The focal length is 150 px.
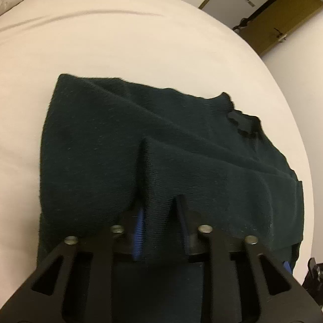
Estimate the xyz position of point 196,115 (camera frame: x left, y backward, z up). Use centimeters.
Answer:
(-3.8, -15.8, 5.0)

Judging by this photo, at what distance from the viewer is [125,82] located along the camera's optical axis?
0.418 feet

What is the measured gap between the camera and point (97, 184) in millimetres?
100

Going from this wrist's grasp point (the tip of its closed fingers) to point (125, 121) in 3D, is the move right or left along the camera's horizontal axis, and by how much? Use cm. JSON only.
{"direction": "left", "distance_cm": 2.8}

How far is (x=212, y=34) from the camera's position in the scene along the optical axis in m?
0.35

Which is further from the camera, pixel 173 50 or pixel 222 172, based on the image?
pixel 173 50

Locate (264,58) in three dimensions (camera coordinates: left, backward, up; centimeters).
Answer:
(-152.5, -148.5, 152.6)

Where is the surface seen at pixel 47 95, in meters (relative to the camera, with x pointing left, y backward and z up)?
(0.103, -0.100, 0.060)

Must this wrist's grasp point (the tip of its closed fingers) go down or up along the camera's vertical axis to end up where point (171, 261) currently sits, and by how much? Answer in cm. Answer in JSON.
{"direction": "down", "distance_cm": 4.3}

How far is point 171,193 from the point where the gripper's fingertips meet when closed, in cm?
2.1

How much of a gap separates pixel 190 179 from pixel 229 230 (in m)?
0.07

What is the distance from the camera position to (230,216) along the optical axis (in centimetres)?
13.6

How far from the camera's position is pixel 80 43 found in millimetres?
128

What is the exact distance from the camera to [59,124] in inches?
3.79

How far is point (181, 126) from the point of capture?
141 mm

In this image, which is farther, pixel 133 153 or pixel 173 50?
pixel 173 50

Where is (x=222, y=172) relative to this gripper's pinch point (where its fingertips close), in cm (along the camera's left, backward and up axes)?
(-6.1, -1.5, 2.3)

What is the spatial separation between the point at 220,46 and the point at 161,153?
43.2 cm

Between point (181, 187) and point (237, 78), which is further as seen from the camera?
point (237, 78)

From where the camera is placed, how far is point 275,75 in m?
1.33

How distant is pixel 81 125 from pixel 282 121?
499mm

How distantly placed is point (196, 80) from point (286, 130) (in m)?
0.35

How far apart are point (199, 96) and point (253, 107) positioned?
161mm

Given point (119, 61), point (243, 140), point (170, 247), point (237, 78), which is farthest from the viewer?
point (237, 78)

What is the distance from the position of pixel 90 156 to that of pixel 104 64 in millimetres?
103

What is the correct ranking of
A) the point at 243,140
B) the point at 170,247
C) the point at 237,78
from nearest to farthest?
the point at 170,247 → the point at 243,140 → the point at 237,78

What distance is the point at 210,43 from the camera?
297mm
